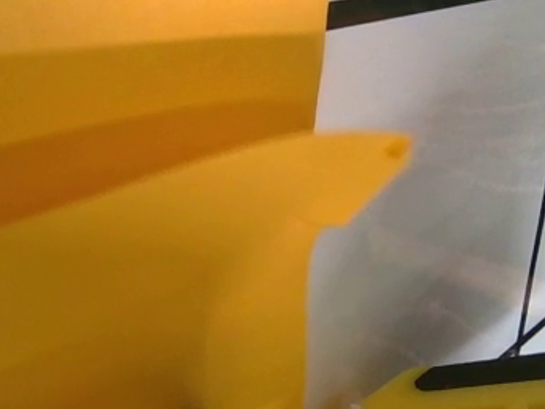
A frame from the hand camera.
the spot at [193, 367] vs the spot at [13, 389], which is further away
=> spot at [193, 367]
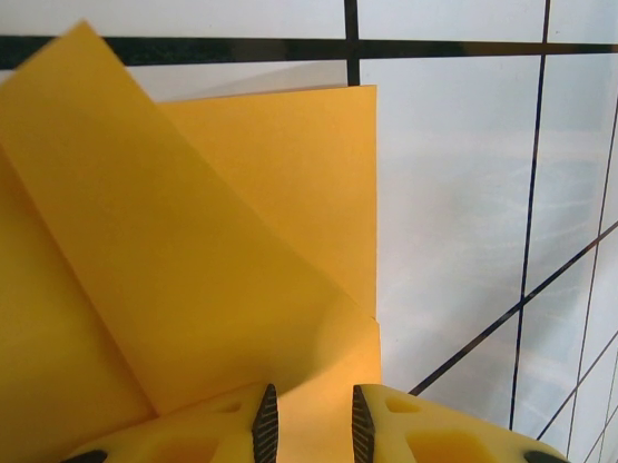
the spot at [566, 74] vs the spot at [263, 169], which is further away
=> spot at [566, 74]
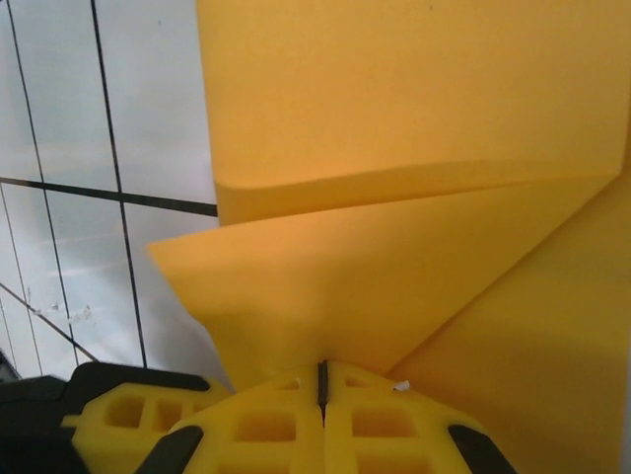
the spot at [304, 413] vs the spot at [269, 254], which is further away
=> spot at [269, 254]
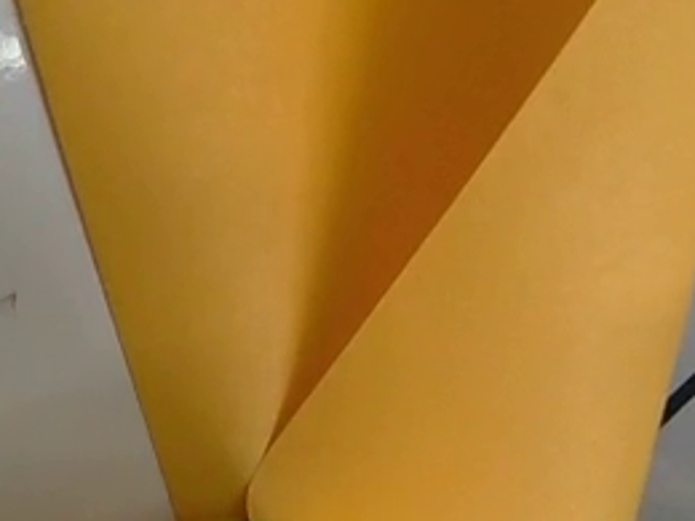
the spot at [22, 319] vs the spot at [682, 487], which is further away
=> spot at [682, 487]
